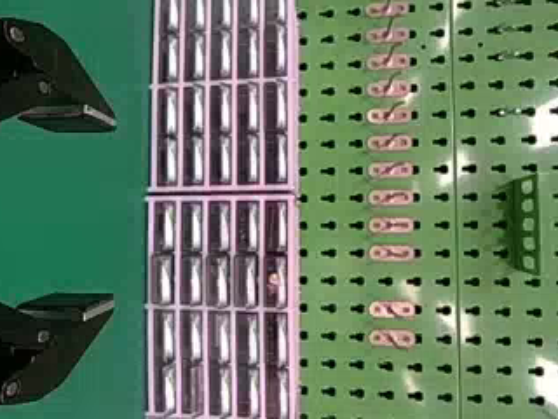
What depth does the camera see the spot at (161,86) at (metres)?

0.583 m.

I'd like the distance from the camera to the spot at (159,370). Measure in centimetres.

About 55.3 cm from the camera.

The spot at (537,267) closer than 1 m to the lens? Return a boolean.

True

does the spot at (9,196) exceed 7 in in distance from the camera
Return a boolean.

True

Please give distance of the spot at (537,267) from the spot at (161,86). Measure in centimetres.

I'd say 65.4 cm.

